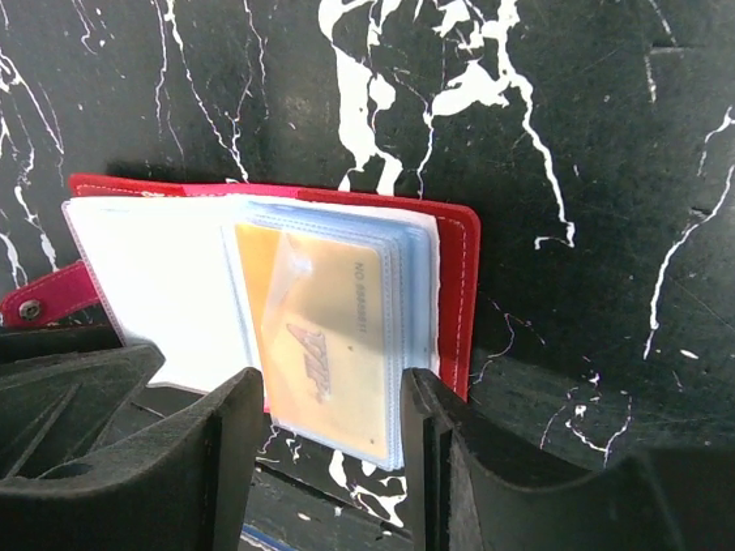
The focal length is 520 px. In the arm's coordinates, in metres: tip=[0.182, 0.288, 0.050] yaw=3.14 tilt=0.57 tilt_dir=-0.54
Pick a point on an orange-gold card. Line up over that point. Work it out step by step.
Orange-gold card: pixel (315, 287)
Spot straight below the gripper: (362, 339)
Gap right in the image ≈ -0.016 m
Gap up in the image ≈ 0.014 m
Image right, in the arm's axes = (cos(yaw), sin(yaw)) = (cos(3.14), sin(3.14)) = (-1.000, 0.002)
Image up, in the arm's axes = (-sin(yaw), cos(yaw)) = (-0.002, -1.000)
Move = gap right × image right + gap up × image up = -0.016 × (-1.000, 0.002) + 0.014 × (-0.002, -1.000) = (0.016, -0.014) m
New position = tip + move = (0.182, 0.288) + (0.016, -0.014) = (0.198, 0.274) m
Distance to move = √(0.016² + (-0.014)²) = 0.021 m
Already lined up (within 0.02 m)? 0.021 ≥ 0.02, so no
